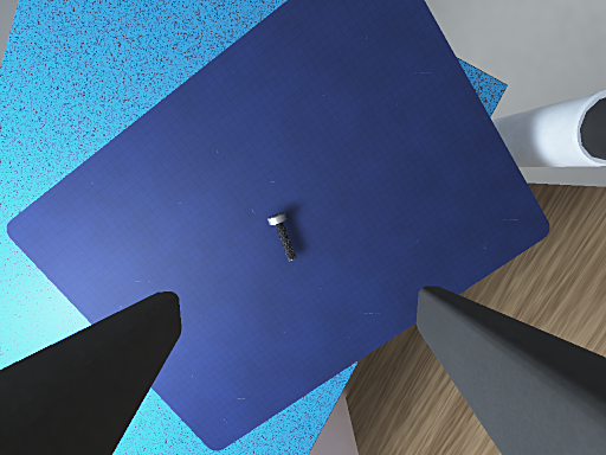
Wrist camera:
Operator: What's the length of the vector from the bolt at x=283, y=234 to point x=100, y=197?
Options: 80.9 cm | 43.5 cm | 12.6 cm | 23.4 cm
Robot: 23.4 cm
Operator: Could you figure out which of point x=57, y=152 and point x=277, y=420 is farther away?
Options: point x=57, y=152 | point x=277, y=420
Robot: point x=277, y=420
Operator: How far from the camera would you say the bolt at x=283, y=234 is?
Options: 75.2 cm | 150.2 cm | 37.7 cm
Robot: 37.7 cm
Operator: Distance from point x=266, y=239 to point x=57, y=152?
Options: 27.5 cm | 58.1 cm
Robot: 27.5 cm
